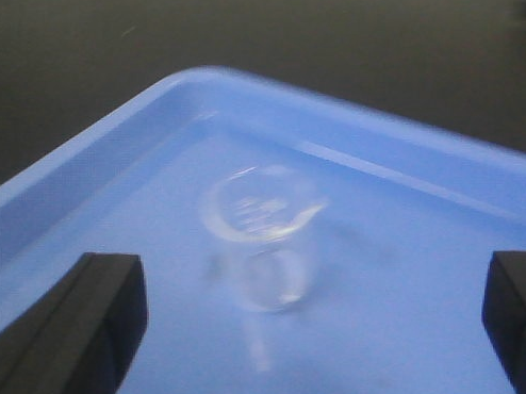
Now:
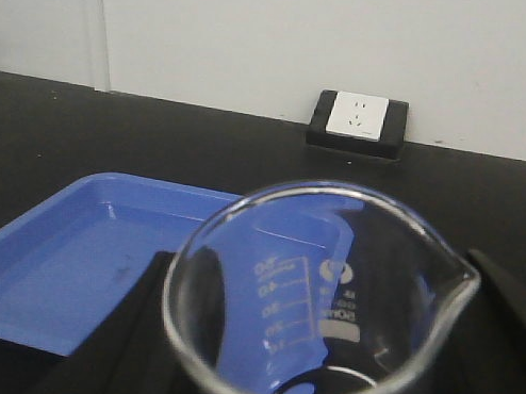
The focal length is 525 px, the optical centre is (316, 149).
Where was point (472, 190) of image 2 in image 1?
out of view
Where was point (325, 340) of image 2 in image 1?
out of view
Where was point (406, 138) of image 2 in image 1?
out of view
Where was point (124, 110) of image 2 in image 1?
out of view
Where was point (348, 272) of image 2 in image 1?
out of view
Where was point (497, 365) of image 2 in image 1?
on the gripper
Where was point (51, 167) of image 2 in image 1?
[140, 52]
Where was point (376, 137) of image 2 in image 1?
out of view
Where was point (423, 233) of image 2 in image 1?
on the gripper
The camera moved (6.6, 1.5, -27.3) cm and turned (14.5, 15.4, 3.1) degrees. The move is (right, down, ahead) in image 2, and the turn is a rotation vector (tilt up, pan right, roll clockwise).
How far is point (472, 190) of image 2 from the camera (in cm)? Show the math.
In image 1: out of view, so can't triangulate
Depth ~ 73.2 cm
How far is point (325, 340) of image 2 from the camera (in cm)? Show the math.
In image 1: out of view, so can't triangulate
Depth ~ 11.9 cm
